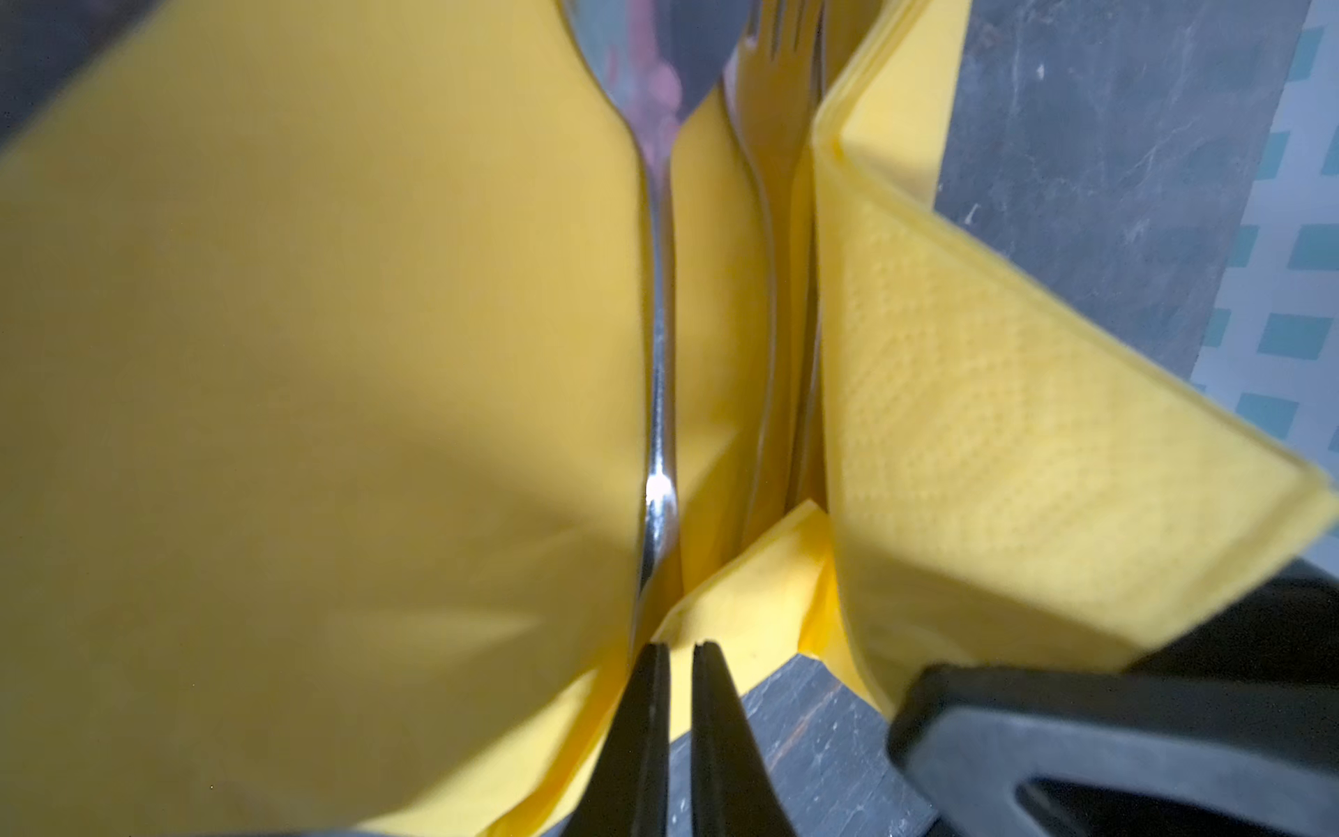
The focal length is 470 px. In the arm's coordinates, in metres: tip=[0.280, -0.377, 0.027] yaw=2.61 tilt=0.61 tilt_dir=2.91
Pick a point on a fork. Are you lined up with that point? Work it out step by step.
Fork: pixel (778, 44)
Where the gripper would land if it went straight down: (645, 638)
Error right in the picture: about 0.030 m
Error up in the picture: about 0.111 m
Picture right, in the arm's axes = (cos(yaw), sin(yaw)) = (cos(2.61), sin(2.61)) = (-0.862, 0.507)
Picture up, in the arm's axes = (-sin(yaw), cos(yaw)) = (-0.507, -0.862)
Move = error right * picture right + error up * picture up = 0.030 * (-0.862, 0.507) + 0.111 * (-0.507, -0.862) = (-0.082, -0.080) m
Goal = tip + move = (0.280, -0.377) + (-0.082, -0.080) = (0.198, -0.457) m
Distance to move = sqrt((-0.082)^2 + (-0.080)^2) = 0.115 m
Lined up (within 0.02 m)? 0.115 >= 0.02, so no
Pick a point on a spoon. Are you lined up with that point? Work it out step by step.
Spoon: pixel (653, 72)
Where the gripper would land if it went straight down: (645, 638)
Error right in the picture: about 0.003 m
Error up in the picture: about 0.102 m
Picture right, in the arm's axes = (cos(yaw), sin(yaw)) = (cos(2.61), sin(2.61)) = (-0.862, 0.507)
Picture up, in the arm's axes = (-sin(yaw), cos(yaw)) = (-0.507, -0.862)
Move = error right * picture right + error up * picture up = 0.003 * (-0.862, 0.507) + 0.102 * (-0.507, -0.862) = (-0.054, -0.086) m
Goal = tip + move = (0.280, -0.377) + (-0.054, -0.086) = (0.226, -0.463) m
Distance to move = sqrt((-0.054)^2 + (-0.086)^2) = 0.102 m
Lined up (within 0.02 m)? 0.102 >= 0.02, so no
